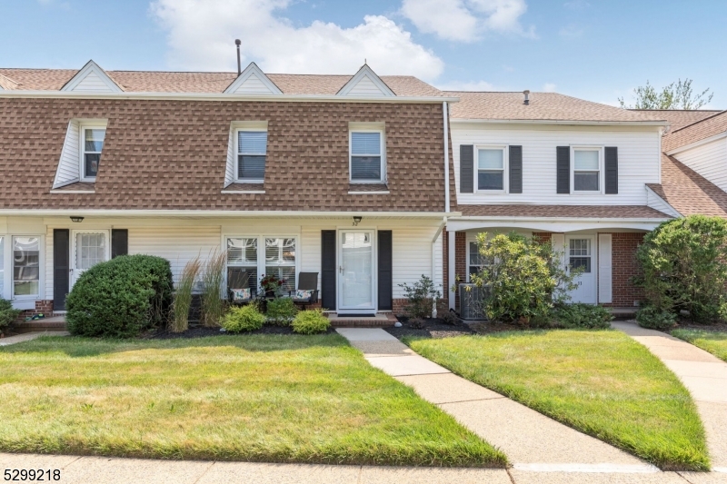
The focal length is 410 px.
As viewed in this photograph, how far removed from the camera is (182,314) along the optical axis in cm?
880

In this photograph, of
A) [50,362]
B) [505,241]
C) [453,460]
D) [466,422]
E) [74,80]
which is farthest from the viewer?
[74,80]

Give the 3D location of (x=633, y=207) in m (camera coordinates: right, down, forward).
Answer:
(7.95, -1.01, 11.91)

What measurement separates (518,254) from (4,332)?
11202 mm

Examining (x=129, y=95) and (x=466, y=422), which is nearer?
(x=466, y=422)

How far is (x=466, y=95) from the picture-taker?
14.7 metres

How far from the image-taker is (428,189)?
9625mm

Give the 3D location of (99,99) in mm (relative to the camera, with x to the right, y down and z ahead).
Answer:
(-6547, -3539, 10047)

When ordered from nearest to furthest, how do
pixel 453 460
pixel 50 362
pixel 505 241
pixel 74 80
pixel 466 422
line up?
pixel 453 460 < pixel 466 422 < pixel 50 362 < pixel 505 241 < pixel 74 80

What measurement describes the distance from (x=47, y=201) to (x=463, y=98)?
12549mm

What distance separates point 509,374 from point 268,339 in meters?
4.54

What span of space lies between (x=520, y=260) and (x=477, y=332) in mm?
1842

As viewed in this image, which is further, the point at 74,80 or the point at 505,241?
the point at 74,80

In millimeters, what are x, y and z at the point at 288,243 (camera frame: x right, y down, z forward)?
(-1897, 46, 10250)

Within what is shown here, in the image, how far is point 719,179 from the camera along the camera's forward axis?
1248cm

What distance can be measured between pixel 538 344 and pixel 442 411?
4003 mm

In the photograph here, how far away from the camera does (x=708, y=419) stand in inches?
164

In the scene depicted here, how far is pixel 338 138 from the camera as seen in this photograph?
1008 centimetres

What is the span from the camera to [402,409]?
4270 mm

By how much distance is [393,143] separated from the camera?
10.0 m

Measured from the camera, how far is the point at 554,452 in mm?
3449

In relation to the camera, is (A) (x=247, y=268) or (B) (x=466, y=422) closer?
(B) (x=466, y=422)

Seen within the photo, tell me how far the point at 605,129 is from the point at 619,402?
33.4 ft
